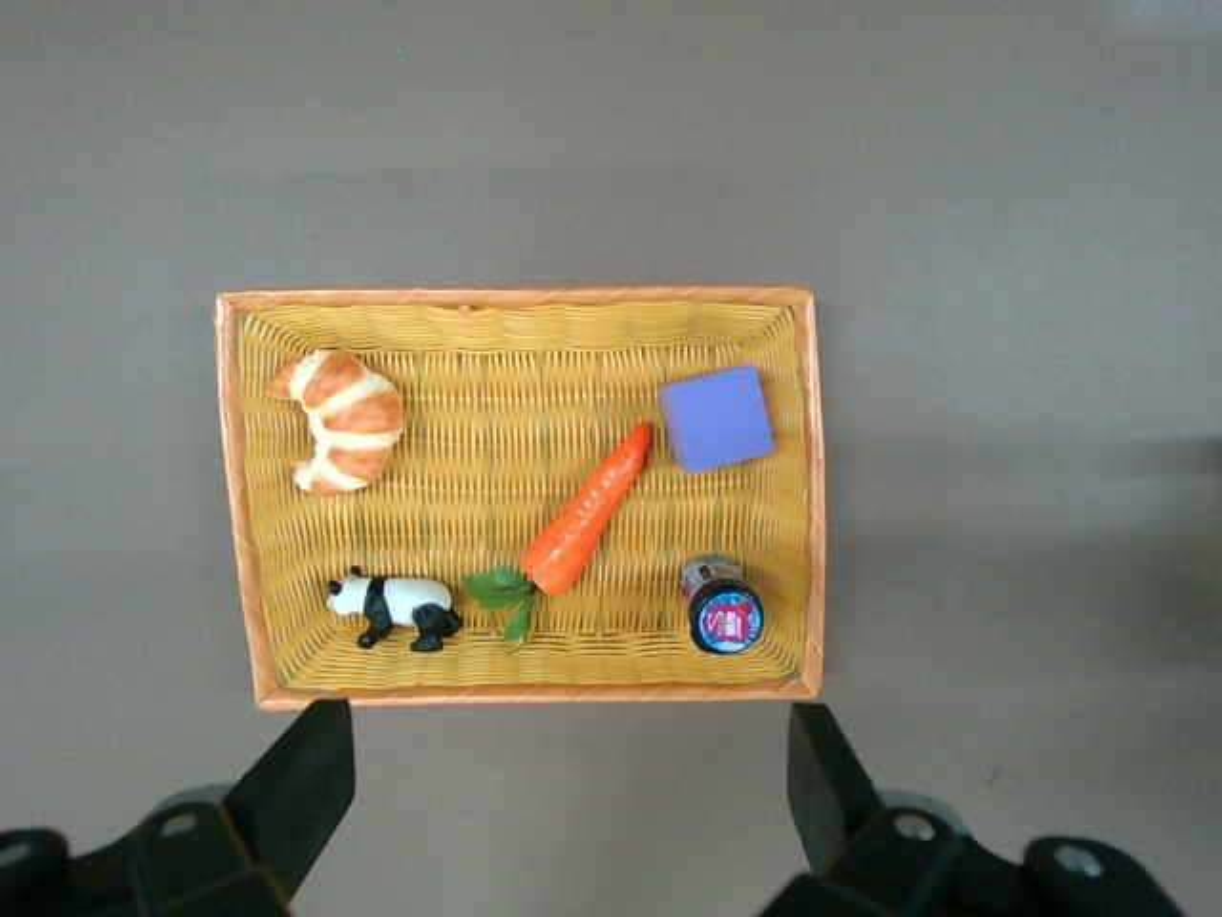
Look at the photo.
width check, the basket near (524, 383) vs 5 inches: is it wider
yes
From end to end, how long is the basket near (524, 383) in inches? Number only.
15.6
